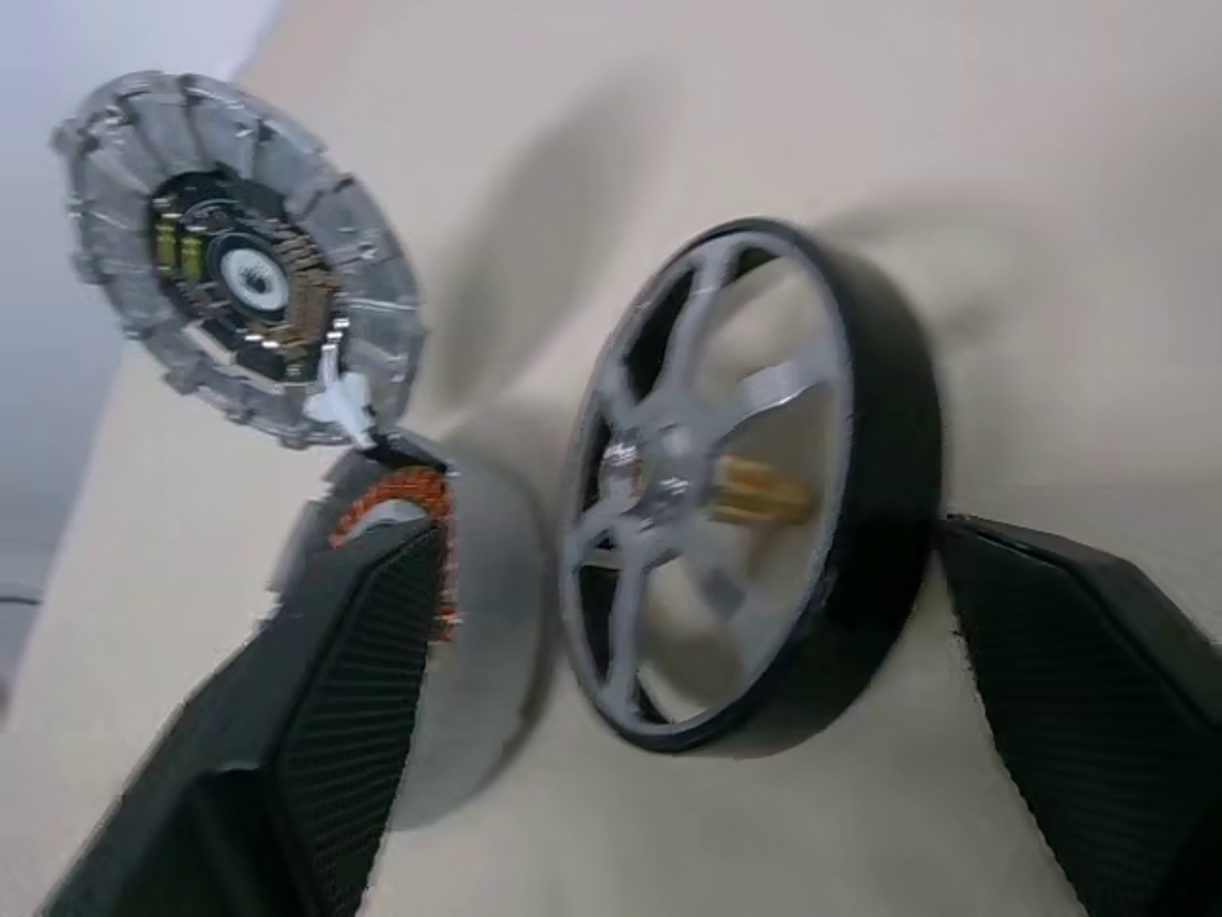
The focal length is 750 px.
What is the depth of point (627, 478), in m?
0.117
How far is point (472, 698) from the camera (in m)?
0.148
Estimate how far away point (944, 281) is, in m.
0.111
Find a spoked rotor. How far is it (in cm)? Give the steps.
Location: (736, 490)
Edges: (725, 746), (781, 224)
Apparent size = sqrt((781 - 725)^2 + (746 - 224)^2) = 525 px
True size: about 7.0 cm
Distance = focal length * true size / apparent size = 750 * 7.0 / 525 = 10.0 cm
